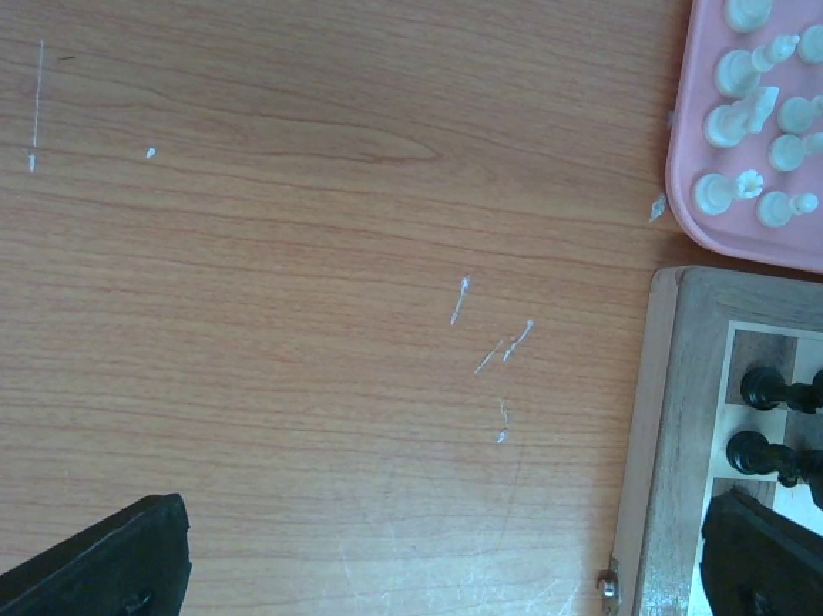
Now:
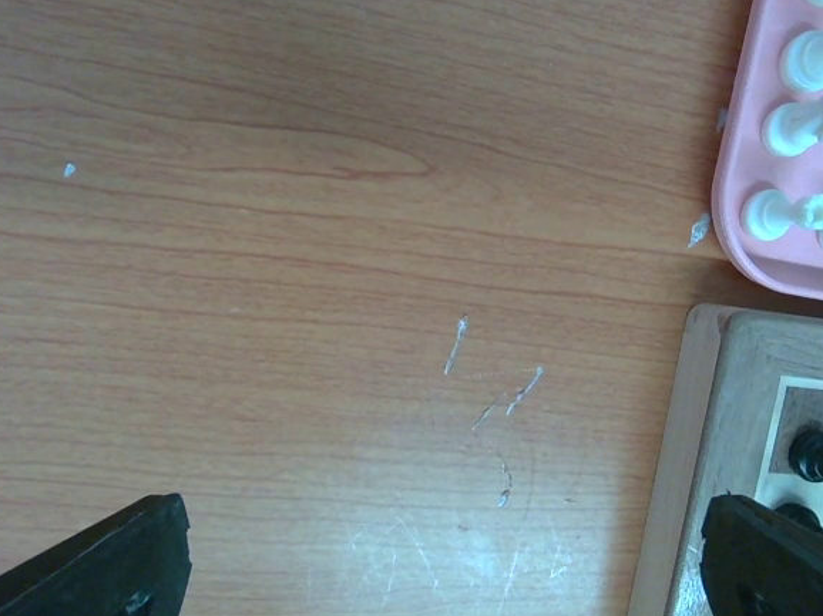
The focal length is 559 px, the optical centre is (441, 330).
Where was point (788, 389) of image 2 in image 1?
[736, 331]
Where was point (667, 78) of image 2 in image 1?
[625, 87]
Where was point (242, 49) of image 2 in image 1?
[290, 61]
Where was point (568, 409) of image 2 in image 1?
[555, 356]
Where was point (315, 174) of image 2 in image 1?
[345, 158]
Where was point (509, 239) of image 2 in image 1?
[502, 213]
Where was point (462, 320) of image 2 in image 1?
[464, 279]
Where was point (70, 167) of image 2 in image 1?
[151, 150]
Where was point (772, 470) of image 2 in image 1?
[728, 401]
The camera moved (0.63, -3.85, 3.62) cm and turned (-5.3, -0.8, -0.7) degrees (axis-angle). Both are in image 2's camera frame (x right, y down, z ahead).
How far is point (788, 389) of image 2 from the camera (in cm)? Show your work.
Same point in image 1: (736, 331)
Lens distortion: small
Corrected for the turn = (736, 331) rotated by (5.3, 0.8, 0.7) degrees = (748, 283)
Parallax in y = 283 - 389 = -106 px
Pixels from centre = 283 - 330 = -47 px
Depth = (focal length * move down - pixels from centre * move ahead) / parallax = (559 * (-3.85) - (-47) * 3.62) / (-106) = (-2152.15 - (-170.14)) / (-106) = -1982.01 / (-106) = 18.7 cm
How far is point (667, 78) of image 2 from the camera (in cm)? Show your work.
Same point in image 1: (625, 87)
Lens distortion: small
Corrected for the turn = (625, 87) rotated by (5.3, 0.8, 0.7) degrees = (646, 24)
Parallax in y = 24 - 78 = -54 px
Pixels from centre = 24 - 330 = -306 px
Depth = (focal length * move down - pixels from centre * move ahead) / parallax = (559 * (-3.85) - (-306) * 3.62) / (-54) = (-2152.15 - (-1107.72)) / (-54) = -1044.43 / (-54) = 19.3 cm
